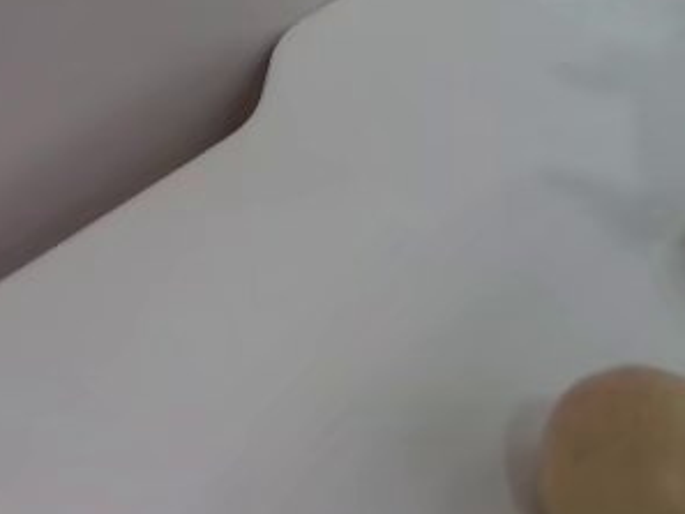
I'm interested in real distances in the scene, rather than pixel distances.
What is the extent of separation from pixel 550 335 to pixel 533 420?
3.5cm

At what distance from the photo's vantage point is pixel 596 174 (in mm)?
500

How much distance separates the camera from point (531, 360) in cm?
43.8

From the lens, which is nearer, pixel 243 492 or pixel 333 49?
pixel 243 492

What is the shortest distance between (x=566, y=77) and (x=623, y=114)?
0.025m

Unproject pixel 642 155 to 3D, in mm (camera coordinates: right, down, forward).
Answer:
(104, -35, 511)

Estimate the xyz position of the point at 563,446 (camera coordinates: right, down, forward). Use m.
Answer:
(0.059, 0.051, 0.385)

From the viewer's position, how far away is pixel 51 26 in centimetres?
39.2

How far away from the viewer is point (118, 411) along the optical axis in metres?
0.390

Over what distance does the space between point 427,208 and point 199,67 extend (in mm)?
90

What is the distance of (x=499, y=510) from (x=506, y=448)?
22 millimetres

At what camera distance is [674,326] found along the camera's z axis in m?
0.461

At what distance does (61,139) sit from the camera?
0.431m

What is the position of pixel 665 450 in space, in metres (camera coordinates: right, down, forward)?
(0.082, 0.050, 0.369)

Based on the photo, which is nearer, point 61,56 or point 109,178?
point 61,56

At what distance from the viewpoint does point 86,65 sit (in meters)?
0.418

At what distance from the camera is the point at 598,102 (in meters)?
0.525

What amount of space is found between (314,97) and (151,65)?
0.226ft

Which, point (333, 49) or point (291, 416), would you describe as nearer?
point (291, 416)

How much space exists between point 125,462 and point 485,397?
0.112 m

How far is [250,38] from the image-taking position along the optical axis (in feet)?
1.612
